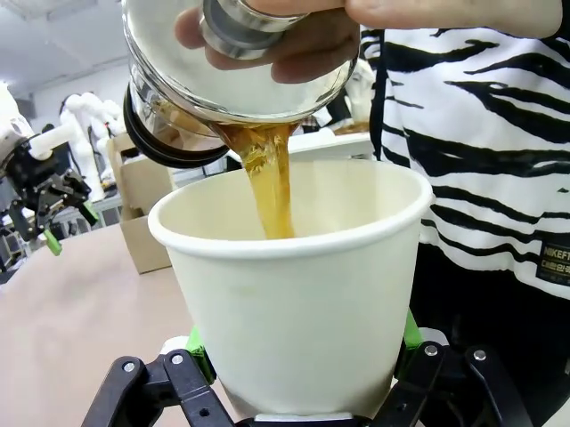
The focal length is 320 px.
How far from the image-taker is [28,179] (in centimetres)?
36.1

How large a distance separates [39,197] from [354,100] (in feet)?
10.39

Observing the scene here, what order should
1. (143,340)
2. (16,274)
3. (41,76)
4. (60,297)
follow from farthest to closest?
1. (41,76)
2. (16,274)
3. (60,297)
4. (143,340)

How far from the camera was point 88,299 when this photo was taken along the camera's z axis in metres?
0.44

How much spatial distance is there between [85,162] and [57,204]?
1697 mm

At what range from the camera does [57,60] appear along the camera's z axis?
11.757ft

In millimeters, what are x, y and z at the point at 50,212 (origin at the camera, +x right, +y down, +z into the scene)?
(-358, -12, 403)

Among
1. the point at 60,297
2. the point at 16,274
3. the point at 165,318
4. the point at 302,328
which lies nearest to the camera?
the point at 302,328

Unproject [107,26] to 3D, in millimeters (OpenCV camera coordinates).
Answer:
(-2198, -2396, 3059)

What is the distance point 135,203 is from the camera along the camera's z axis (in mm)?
545

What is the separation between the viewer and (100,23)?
2.90 metres

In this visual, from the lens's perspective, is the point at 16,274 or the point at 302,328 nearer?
the point at 302,328

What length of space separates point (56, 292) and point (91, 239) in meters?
0.27

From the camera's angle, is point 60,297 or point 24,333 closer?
point 24,333

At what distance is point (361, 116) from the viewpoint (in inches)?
120.47

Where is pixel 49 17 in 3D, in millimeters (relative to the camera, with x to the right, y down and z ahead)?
(-2317, -1993, 2086)

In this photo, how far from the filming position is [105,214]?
2.21 m

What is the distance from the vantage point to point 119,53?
4.68 metres

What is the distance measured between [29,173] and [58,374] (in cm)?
28.2

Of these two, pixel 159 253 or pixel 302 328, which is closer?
pixel 302 328

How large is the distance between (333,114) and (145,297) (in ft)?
9.84

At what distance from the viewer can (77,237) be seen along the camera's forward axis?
2.471 feet

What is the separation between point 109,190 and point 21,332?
6.392ft
